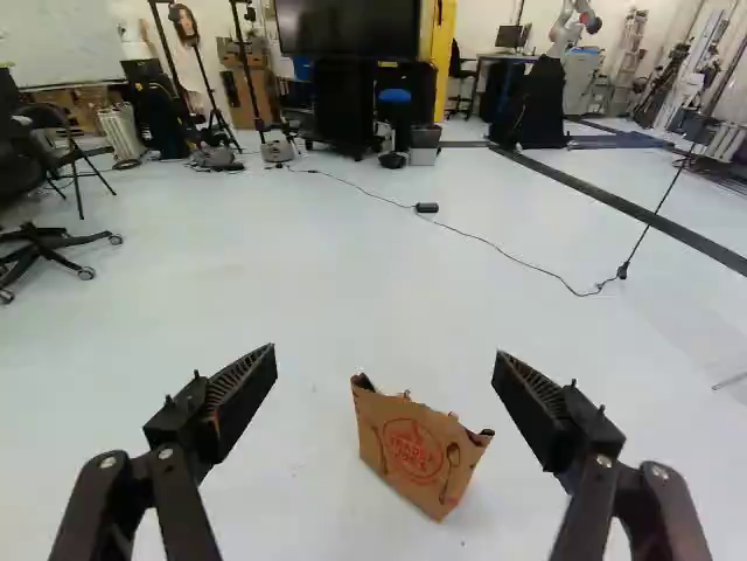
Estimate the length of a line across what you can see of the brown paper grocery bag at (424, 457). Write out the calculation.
Actual span ≈ 32.8 cm
Endpoints: (357, 426), (470, 479)
Span in the image = sqrt((470 - 357)^2 + (479 - 426)^2) = 125 px
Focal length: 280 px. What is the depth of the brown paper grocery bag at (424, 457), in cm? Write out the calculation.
Distance = focal length * actual span / span in the image = 280 * 32.8 / 125 = 73.5 cm
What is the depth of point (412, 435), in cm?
73.5
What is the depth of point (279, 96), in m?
4.47
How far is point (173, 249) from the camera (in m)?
1.74
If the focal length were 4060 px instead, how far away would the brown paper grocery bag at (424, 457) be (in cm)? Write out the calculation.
Distance = focal length * actual span / span in the image = 4060 * 32.8 / 125 = 1065.3 cm
